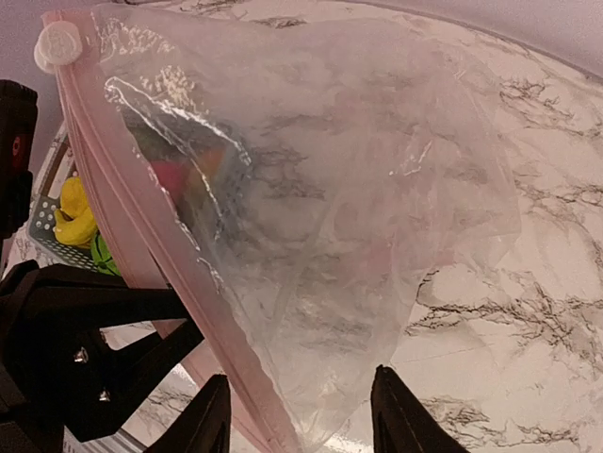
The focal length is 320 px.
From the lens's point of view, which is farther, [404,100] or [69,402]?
[404,100]

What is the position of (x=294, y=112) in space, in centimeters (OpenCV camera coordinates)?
(0.1, -13.7, 38.7)

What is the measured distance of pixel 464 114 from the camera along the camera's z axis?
0.343 m

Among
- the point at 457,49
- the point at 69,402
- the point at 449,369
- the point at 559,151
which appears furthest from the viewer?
the point at 457,49

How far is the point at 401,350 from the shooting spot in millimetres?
300

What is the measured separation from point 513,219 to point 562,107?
0.195 metres

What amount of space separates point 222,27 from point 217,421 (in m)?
0.541

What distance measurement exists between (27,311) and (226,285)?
0.250 m

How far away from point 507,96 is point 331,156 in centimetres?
25.0

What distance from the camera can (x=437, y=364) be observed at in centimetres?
28.8

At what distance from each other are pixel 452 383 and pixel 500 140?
280 millimetres

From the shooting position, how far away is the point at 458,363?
0.929ft

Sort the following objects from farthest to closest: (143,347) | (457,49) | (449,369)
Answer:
1. (457,49)
2. (449,369)
3. (143,347)

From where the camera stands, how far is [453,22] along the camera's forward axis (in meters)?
0.376

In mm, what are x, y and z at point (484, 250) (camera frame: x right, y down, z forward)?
(202, 28, 303)

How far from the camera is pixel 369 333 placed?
0.311m

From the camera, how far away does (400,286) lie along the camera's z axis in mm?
315

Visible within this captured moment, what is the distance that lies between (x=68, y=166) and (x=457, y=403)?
0.578m

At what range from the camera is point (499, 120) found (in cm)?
33.0

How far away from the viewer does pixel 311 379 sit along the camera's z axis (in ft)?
1.011

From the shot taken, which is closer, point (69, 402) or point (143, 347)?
point (69, 402)

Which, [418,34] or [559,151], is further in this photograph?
[418,34]

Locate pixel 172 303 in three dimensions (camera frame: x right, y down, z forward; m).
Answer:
(-0.048, 0.031, 0.119)
